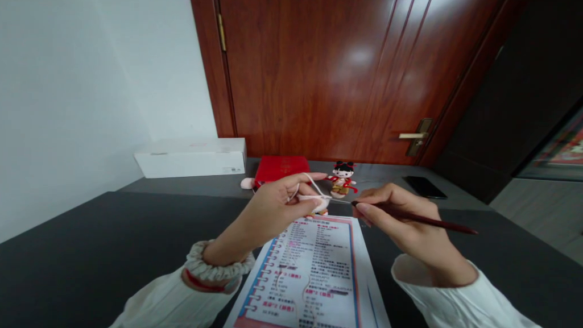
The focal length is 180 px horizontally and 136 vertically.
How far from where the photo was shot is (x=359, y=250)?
37.6 cm

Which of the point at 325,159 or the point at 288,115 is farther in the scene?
the point at 325,159

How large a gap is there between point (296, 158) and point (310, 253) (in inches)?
17.21

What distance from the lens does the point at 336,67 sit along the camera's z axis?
702mm

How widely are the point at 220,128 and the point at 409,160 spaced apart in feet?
3.11

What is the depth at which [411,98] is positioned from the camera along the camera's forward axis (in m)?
0.73

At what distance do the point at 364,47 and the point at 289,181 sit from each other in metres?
0.79

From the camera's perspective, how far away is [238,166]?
713 mm

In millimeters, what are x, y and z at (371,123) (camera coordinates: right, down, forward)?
(367, -247, 806)

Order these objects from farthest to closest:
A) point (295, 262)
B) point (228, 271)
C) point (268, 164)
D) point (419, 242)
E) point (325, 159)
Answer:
point (325, 159) → point (268, 164) → point (295, 262) → point (228, 271) → point (419, 242)

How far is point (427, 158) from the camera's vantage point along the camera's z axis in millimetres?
841

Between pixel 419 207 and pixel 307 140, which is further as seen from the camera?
pixel 307 140

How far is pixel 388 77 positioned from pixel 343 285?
2.910 feet

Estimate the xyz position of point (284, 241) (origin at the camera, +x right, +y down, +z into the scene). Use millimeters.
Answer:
(-16, 230, 402)

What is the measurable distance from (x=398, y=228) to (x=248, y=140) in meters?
0.86

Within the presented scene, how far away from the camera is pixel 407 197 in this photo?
15.5cm

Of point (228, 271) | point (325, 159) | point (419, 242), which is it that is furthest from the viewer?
point (325, 159)

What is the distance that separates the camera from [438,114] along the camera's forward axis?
739 millimetres

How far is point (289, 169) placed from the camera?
622 millimetres

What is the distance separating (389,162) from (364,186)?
35.7 centimetres

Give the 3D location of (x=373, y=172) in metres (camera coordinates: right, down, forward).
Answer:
(0.395, 0.052, 0.847)

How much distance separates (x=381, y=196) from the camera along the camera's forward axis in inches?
6.58

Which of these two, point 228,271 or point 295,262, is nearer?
point 228,271
